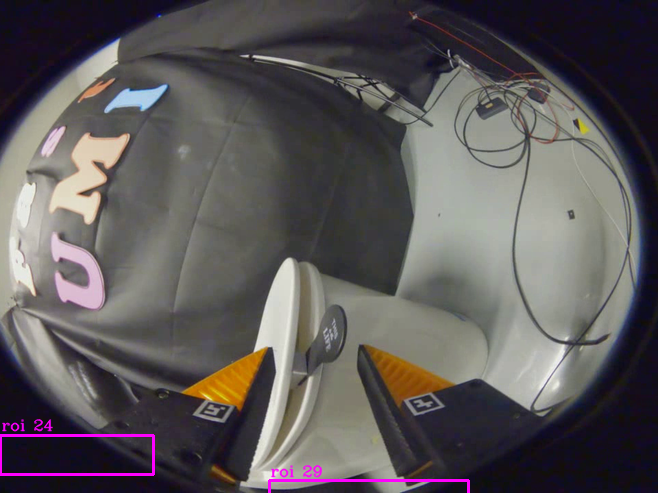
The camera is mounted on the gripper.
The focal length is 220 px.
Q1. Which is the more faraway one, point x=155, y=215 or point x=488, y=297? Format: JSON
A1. {"result": "point x=155, y=215"}

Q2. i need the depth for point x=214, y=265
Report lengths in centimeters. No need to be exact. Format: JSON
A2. {"result_cm": 49}

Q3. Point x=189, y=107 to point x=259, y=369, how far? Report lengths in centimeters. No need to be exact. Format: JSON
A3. {"result_cm": 72}

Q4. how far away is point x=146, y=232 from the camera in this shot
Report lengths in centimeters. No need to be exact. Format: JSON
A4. {"result_cm": 44}

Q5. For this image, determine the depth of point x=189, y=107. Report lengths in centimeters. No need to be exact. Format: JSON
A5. {"result_cm": 41}

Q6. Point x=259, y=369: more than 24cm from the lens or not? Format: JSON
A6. {"result": false}

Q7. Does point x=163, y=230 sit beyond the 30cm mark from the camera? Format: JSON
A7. {"result": true}

